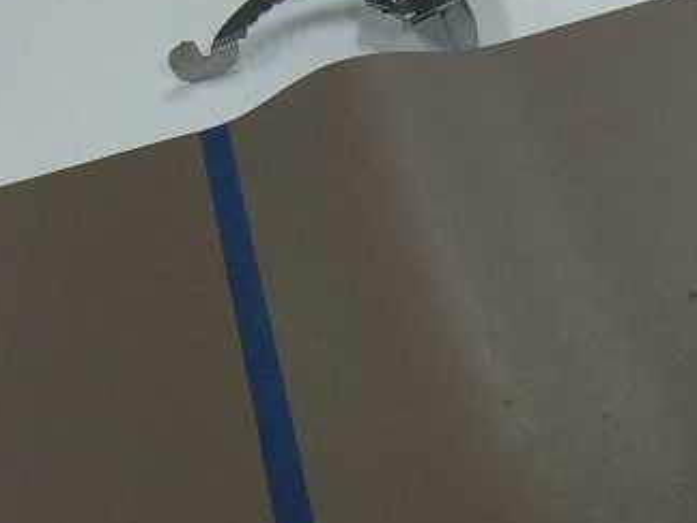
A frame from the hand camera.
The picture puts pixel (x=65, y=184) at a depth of 34.5 cm.
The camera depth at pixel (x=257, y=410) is 27.7 cm.
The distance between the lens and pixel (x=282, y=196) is 32.1 cm.
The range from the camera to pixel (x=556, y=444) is 25.3 cm.
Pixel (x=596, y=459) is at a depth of 24.8 cm.
